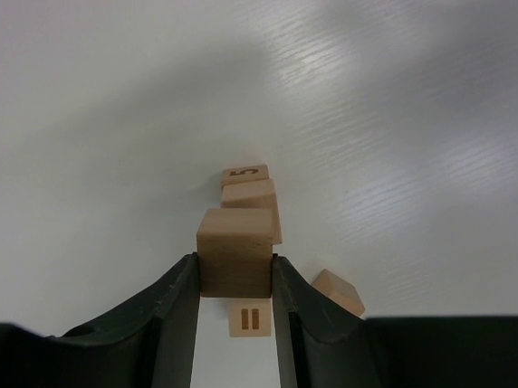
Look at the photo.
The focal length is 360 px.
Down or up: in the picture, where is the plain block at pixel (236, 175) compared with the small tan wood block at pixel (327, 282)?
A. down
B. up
B.
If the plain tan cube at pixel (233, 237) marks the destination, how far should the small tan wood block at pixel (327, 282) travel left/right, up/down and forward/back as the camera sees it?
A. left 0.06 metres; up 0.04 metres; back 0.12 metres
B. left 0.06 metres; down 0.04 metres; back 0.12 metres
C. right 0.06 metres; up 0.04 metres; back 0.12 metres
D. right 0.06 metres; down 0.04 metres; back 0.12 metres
A.
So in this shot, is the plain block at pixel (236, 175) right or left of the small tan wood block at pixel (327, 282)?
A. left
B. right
A.
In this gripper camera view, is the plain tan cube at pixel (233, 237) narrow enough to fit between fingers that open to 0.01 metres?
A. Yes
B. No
B.
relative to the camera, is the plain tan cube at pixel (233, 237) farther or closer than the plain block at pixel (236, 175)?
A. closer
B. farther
A.
